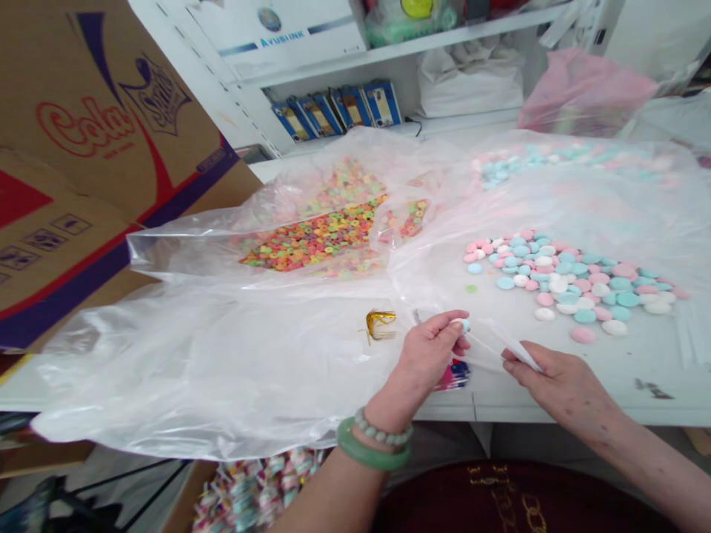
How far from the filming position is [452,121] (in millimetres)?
901

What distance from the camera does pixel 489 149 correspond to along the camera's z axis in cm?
43.5

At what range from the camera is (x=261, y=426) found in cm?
34.0

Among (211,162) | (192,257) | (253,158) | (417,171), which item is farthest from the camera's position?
(253,158)

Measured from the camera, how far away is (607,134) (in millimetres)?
502

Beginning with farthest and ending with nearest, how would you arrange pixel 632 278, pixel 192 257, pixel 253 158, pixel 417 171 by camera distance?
1. pixel 253 158
2. pixel 192 257
3. pixel 417 171
4. pixel 632 278

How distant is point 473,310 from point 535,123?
74.9 centimetres

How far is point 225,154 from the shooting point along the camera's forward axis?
2.441ft

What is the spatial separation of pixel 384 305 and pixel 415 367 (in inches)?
7.44

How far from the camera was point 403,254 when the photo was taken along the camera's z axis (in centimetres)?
37.6

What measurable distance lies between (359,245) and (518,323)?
0.36 m

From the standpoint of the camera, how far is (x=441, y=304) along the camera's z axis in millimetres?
355

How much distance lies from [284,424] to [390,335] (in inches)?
7.42

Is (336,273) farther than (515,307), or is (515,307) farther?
(336,273)

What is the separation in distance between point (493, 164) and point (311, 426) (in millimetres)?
651

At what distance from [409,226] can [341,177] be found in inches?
8.87

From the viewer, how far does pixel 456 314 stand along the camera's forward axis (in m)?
0.28

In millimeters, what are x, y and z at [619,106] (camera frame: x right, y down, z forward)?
(630, -522, 436)

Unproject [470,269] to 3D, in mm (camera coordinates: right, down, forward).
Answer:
(206, 7, 397)

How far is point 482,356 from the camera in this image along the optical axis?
11.36 inches

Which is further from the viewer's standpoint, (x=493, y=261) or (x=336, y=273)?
(x=336, y=273)

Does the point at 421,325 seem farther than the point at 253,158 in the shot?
No

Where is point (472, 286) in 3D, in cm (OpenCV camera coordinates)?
(19.6, 4.5, 36.8)
